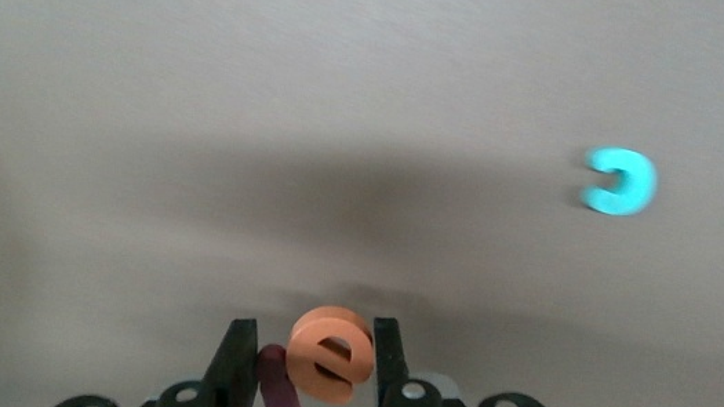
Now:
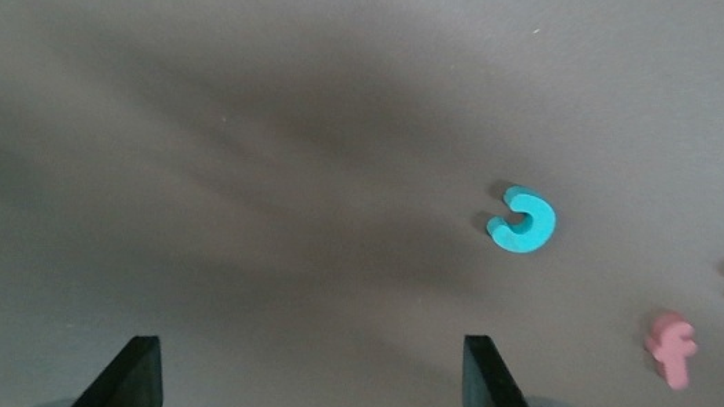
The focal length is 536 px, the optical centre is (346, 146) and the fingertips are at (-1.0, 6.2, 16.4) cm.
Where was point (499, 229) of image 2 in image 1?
[597, 196]
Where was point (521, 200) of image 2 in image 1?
[607, 158]
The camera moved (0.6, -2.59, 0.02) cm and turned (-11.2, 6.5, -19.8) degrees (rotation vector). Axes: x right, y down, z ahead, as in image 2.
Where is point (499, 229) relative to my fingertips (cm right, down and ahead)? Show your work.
Match in image 1: (597, 196)
Lens distortion: small
Corrected for the turn = (597, 196) rotated by (11.2, -6.5, 19.8) degrees = (512, 161)
Disparity in y = 161 - 229 = -68 px
Pixels from centre = 161 - 146 = 15 px
Depth = (focal length * move down - pixels from centre * move ahead) / disparity = (536 * (-2.59) - 15 * 0.02) / (-68) = (-1388.24 - 0.3) / (-68) = -1388.54 / (-68) = 20.4 cm
Right of the camera = (x - centre x) * depth / focal length = (499 - 346) * 20.4 / 536 = 5.8 cm
Down from the camera = (y - centre y) * depth / focal length = (229 - 146) * 20.4 / 536 = 3.2 cm
From the fingertips = (right, down, depth) - fingertips = (5.8, 3.2, 20.4) - (-1.0, 6.2, 16.4) = (6.8, -3.0, 4.0) cm
Would closing now pinch that exact spot? no
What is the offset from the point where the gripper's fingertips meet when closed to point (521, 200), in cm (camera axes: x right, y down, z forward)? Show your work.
Match in image 1: (607, 158)
Lens distortion: small
Corrected for the turn = (607, 158) rotated by (11.2, -6.5, 19.8) degrees = (535, 130)
Disparity in y = 130 - 200 = -70 px
Pixels from centre = 130 - 146 = -16 px
Depth = (focal length * move down - pixels from centre * move ahead) / disparity = (536 * (-2.59) - (-16) * 0.02) / (-70) = (-1388.24 - (-0.32)) / (-70) = -1387.92 / (-70) = 19.8 cm
Right of the camera = (x - centre x) * depth / focal length = (521 - 346) * 19.8 / 536 = 6.5 cm
Down from the camera = (y - centre y) * depth / focal length = (200 - 146) * 19.8 / 536 = 2.0 cm
From the fingertips = (right, down, depth) - fingertips = (6.5, 2.0, 19.8) - (-1.0, 6.2, 16.4) = (7.5, -4.2, 3.4) cm
Would closing now pinch that exact spot? no
